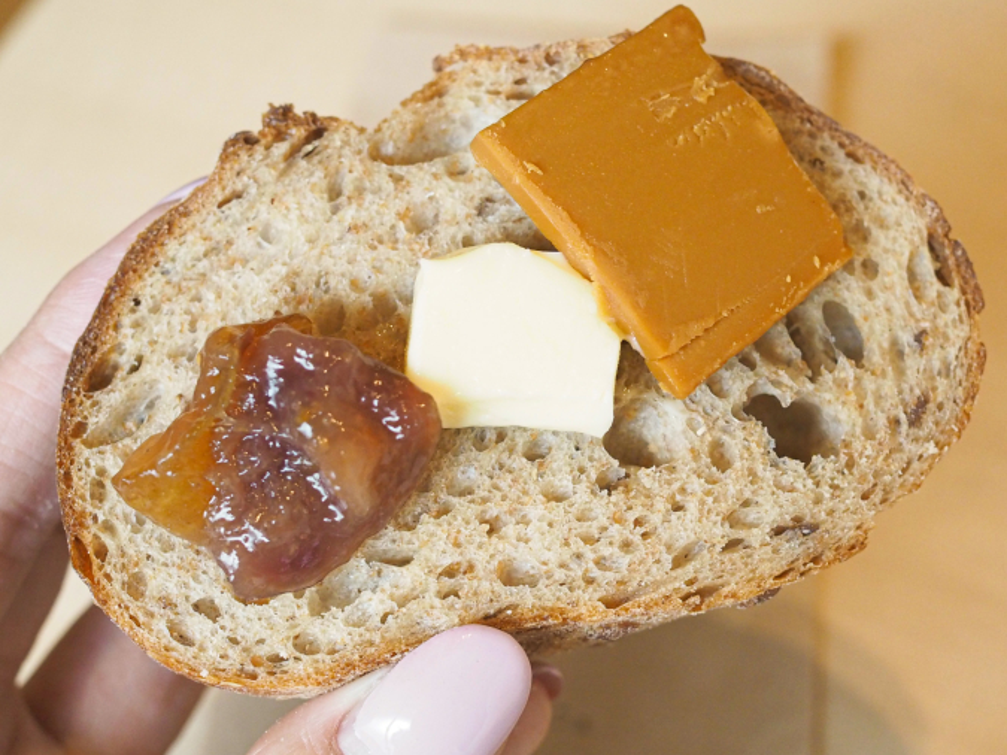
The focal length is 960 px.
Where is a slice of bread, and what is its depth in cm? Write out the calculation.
Position in the image: (513, 485)
Edges: (66, 425), (976, 373)
Apparent size = √((976 − 66)² + (425 − 373)²) = 911 px
True size ≈ 10.6 cm
Depth = focal length × true size ÷ apparent size = 960 × 10.6 ÷ 911 = 11.2 cm
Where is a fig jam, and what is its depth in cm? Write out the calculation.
Position in the image: (282, 455)
Edges: (151, 518), (419, 390)
Apparent size = √((419 − 151)² + (518 − 390)²) = 297 px
True size ≈ 2.9 cm
Depth = focal length × true size ÷ apparent size = 960 × 2.9 ÷ 297 = 9.4 cm
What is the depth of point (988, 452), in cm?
14.9
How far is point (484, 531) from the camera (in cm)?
10.7
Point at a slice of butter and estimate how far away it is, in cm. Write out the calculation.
Position in the image: (512, 342)
Edges: (413, 293), (613, 393)
Apparent size = √((613 − 413)² + (393 − 293)²) = 224 px
True size ≈ 2.3 cm
Depth = focal length × true size ÷ apparent size = 960 × 2.3 ÷ 224 = 9.9 cm
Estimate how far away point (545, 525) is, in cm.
10.8
